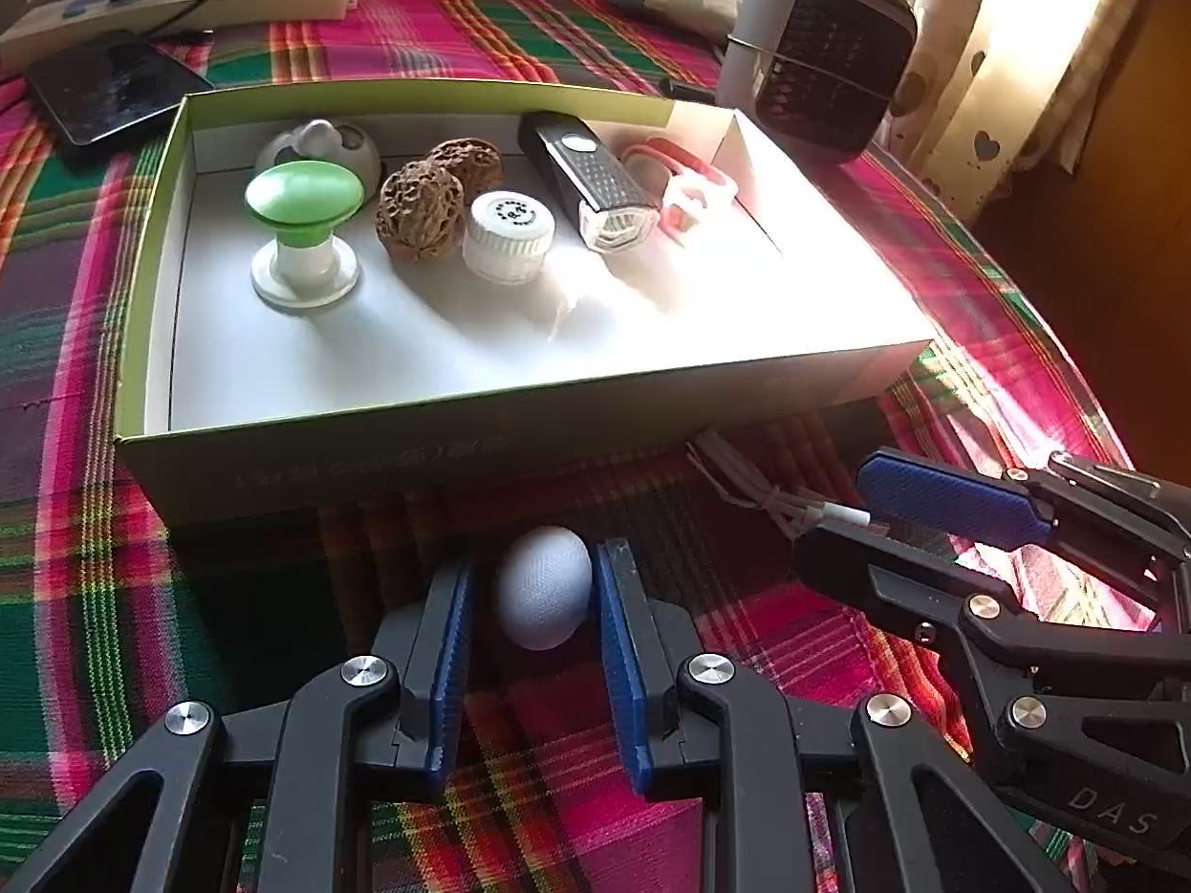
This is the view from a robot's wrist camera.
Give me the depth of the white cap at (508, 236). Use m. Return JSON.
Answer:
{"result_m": 0.168}
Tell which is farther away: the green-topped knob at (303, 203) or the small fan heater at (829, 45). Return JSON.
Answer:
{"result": "small fan heater"}
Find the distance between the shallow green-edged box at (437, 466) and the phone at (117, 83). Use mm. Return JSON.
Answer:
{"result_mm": 264}
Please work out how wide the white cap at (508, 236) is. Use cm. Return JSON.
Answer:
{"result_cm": 2.7}
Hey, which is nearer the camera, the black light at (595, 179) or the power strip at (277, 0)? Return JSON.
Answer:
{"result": "black light"}
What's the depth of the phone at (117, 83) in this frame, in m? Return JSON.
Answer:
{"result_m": 0.204}
